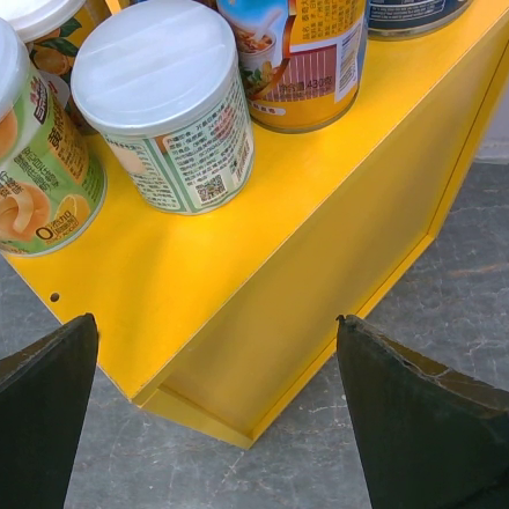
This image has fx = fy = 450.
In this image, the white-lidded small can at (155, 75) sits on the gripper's left.
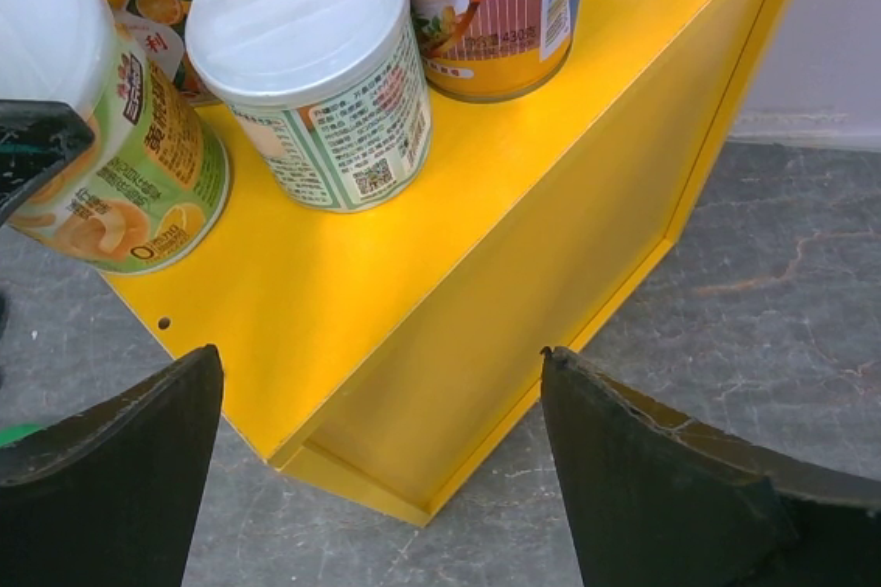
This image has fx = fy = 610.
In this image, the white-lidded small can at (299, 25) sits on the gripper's left.
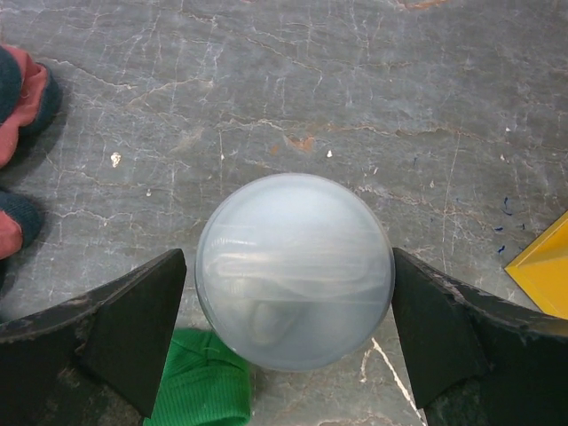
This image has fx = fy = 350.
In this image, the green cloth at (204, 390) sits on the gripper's left.
